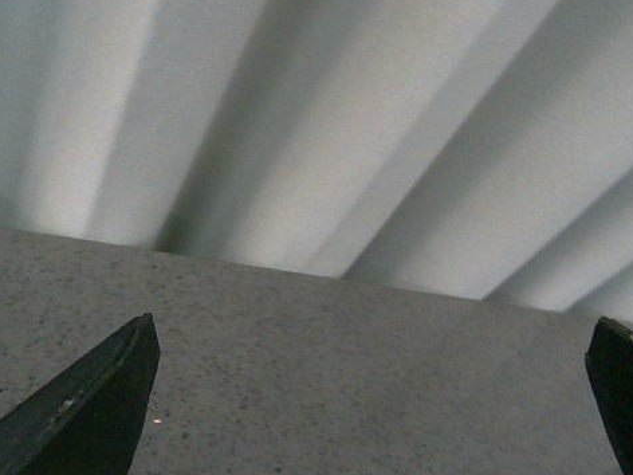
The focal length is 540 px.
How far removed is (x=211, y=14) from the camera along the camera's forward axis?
24.5 centimetres

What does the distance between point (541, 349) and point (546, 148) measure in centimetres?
22.5

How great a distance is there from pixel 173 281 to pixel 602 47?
31.1 centimetres

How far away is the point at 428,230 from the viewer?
0.449 m

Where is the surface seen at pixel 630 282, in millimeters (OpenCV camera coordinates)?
(350, 50, 592)

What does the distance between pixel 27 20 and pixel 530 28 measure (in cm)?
26.9

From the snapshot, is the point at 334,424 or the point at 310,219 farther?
the point at 310,219

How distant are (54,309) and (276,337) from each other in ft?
0.447

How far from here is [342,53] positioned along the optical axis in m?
0.304

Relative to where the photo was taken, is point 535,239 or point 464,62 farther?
point 535,239

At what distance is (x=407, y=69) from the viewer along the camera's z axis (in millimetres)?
292

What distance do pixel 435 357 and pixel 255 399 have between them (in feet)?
0.577

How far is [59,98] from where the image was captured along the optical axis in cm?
28.5

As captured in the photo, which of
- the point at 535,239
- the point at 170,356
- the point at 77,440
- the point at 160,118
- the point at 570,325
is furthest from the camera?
the point at 570,325

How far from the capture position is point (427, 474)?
0.340 m

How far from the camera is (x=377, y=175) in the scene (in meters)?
0.344

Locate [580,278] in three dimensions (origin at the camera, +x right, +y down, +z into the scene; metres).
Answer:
(0.262, 0.040, 0.529)

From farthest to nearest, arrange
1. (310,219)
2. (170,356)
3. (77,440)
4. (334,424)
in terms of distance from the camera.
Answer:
(310,219) → (334,424) → (170,356) → (77,440)

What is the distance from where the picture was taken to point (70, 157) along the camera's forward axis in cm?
29.8

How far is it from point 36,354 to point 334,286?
225 millimetres

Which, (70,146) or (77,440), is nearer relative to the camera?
(77,440)

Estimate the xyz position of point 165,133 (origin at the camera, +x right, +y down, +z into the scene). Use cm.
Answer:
(-8.3, -5.7, 29.3)

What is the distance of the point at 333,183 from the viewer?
347 mm
